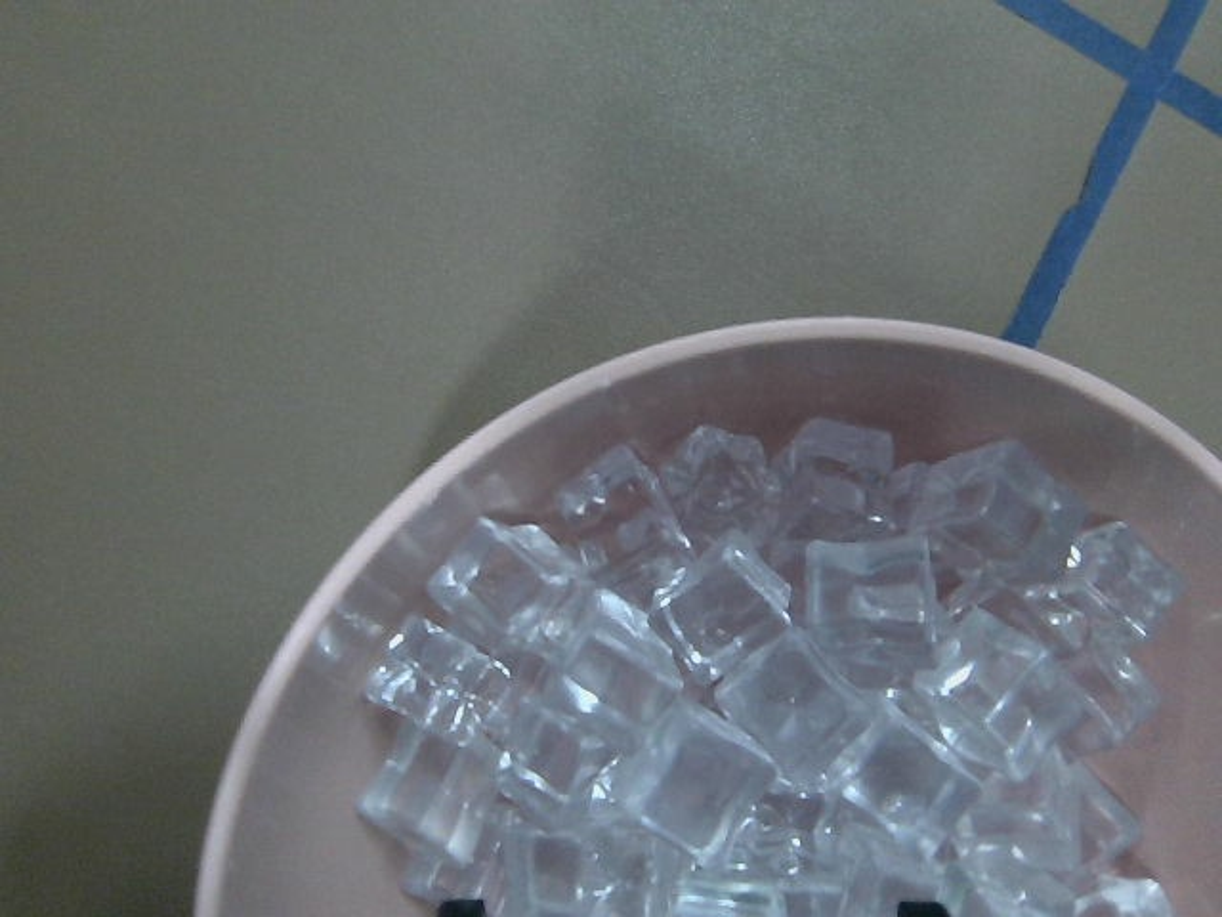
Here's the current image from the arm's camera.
The camera sees the round pinkish bowl at a depth of 16.1 centimetres.
The ice at [722, 610] has a width of 2.7 centimetres.
